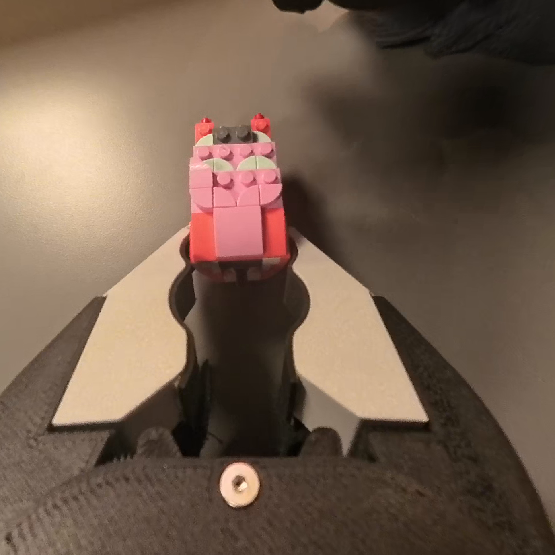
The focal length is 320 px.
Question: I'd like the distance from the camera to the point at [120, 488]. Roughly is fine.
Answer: 2 inches

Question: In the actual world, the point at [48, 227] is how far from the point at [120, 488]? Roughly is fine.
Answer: 6 inches

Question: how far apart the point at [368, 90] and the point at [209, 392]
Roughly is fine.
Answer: 7 inches

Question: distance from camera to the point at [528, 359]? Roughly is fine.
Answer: 6 inches

